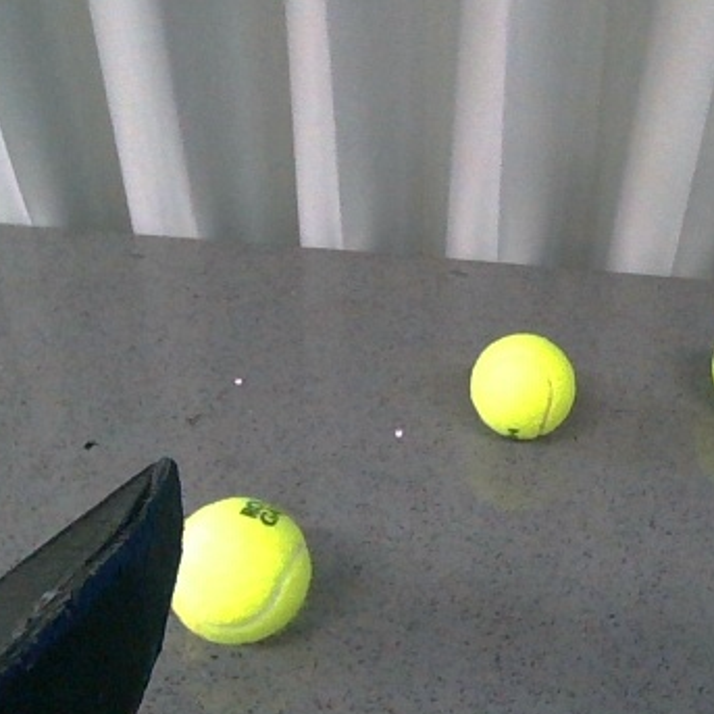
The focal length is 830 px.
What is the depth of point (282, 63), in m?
0.680
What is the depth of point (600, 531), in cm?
47.2
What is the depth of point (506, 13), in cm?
63.1
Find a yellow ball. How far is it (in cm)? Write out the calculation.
Pixel: (242, 579)
Endpoints: (232, 645), (255, 501)
Apparent size = sqrt((255 - 232)^2 + (645 - 501)^2) = 146 px
True size ≈ 6.4 cm
Distance = focal length * true size / apparent size = 830 * 6.4 / 146 = 36.4 cm
